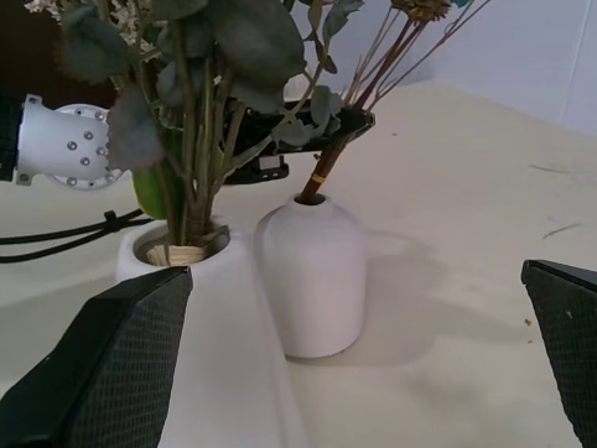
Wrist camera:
please estimate depth for the round vase at (x=311, y=274)
Report lengths in cm. Leave out the unit.
=> 27.5
Is the cone vase at (x=232, y=447) nearer than 41 cm to the camera or not? Return a boolean.
=> true
Quick check: how far is the cone vase at (x=232, y=447) from the round vase at (x=311, y=274) (cm)? Leave out the unit.
=> 12.5
